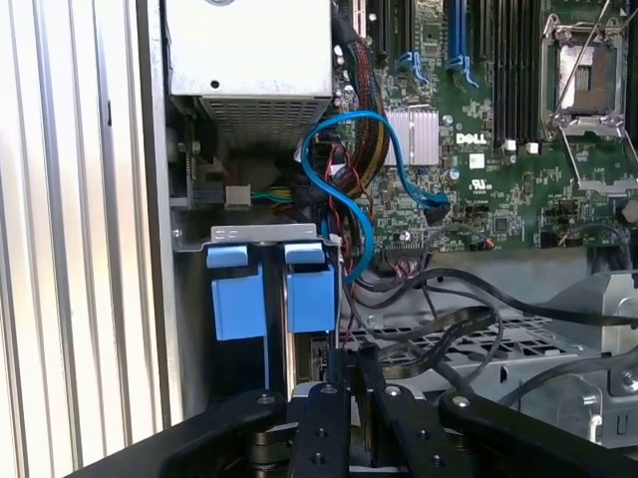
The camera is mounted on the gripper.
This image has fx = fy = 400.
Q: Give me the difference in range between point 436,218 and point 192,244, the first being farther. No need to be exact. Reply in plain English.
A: Subtracting the depth of point 192,244 from that of point 436,218 gives 0.14 m.
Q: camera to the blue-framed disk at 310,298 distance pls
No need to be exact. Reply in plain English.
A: The z-distance from the camera to the blue-framed disk at 310,298 is 0.17 m.
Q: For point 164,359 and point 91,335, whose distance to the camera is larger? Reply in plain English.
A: Comparing point 91,335 and point 164,359, the more distant object is point 91,335.
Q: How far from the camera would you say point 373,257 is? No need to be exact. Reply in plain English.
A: By my estimate, point 373,257 is 0.32 m from the camera.
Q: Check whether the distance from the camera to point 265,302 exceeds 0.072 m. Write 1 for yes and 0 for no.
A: 1
